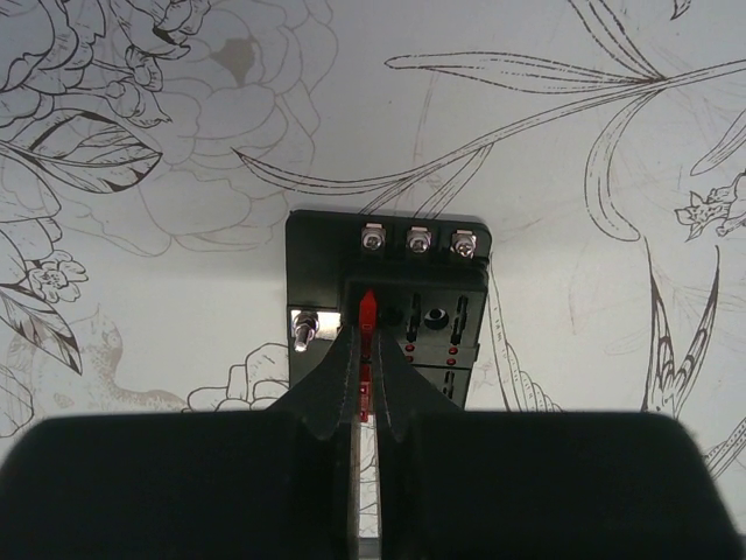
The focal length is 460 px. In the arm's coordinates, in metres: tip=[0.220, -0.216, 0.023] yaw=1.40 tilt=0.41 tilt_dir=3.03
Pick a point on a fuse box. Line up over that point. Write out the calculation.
Fuse box: pixel (437, 338)
Where the gripper would land: (358, 298)
Gap right in the image ≈ 0.028 m
Gap up in the image ≈ -0.005 m
Image right, in the arm's axes = (cos(yaw), sin(yaw)) = (cos(1.40), sin(1.40)) = (0.170, 0.985)
Image up, in the arm's axes = (-sin(yaw), cos(yaw)) = (-0.985, 0.170)
Move = gap right * image right + gap up * image up = 0.028 * (0.170, 0.985) + (-0.005) * (-0.985, 0.170) = (0.010, 0.027) m
New position = tip + move = (0.220, -0.216) + (0.010, 0.027) = (0.230, -0.189) m
Distance to move = sqrt(0.010^2 + 0.027^2) = 0.029 m
Already lined up (within 0.02 m)? 0.029 >= 0.02, so no
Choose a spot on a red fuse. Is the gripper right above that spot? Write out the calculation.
Red fuse: pixel (367, 310)
Where the gripper would land: (358, 298)
Gap right in the image ≈ 0.005 m
Gap up in the image ≈ 0.008 m, after correcting for the viewing angle (in raw pixels, the point is below the landing spot)
Image right, in the arm's axes = (cos(yaw), sin(yaw)) = (cos(1.40), sin(1.40)) = (0.170, 0.985)
Image up, in the arm's axes = (-sin(yaw), cos(yaw)) = (-0.985, 0.170)
Move = gap right * image right + gap up * image up = 0.005 * (0.170, 0.985) + 0.008 * (-0.985, 0.170) = (-0.007, 0.006) m
New position = tip + move = (0.220, -0.216) + (-0.007, 0.006) = (0.213, -0.210) m
Distance to move = sqrt((-0.007)^2 + 0.006^2) = 0.009 m
Lined up (within 0.02 m)? 0.009 < 0.02, so yes
